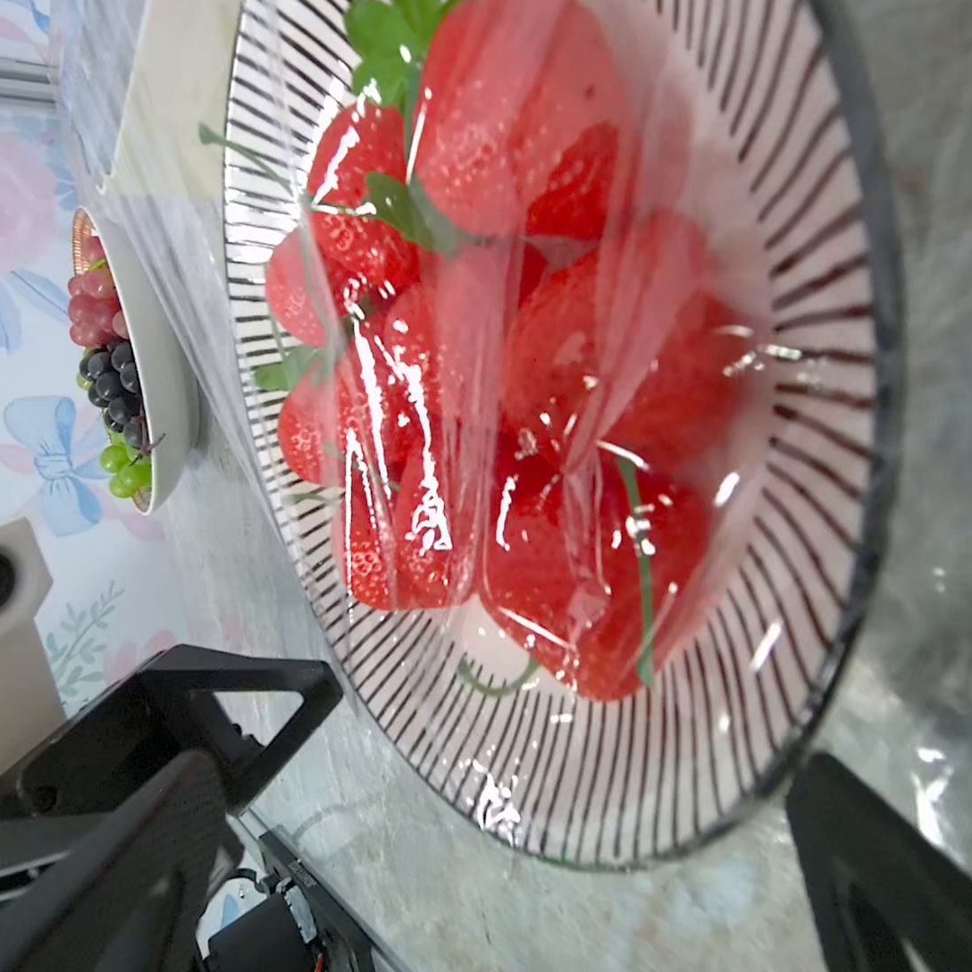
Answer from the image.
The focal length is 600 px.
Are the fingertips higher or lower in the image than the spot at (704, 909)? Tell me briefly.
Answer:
The fingertips are higher in the image.
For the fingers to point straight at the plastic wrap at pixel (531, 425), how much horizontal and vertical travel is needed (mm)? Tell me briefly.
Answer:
Shift 2 mm right and 38 mm up.
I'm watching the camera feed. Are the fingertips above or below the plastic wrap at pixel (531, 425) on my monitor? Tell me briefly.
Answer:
In the photo, the fingertips are below the plastic wrap at pixel (531, 425).
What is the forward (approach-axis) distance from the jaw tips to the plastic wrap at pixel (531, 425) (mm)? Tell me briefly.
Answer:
The plastic wrap at pixel (531, 425) is 44 mm ahead.
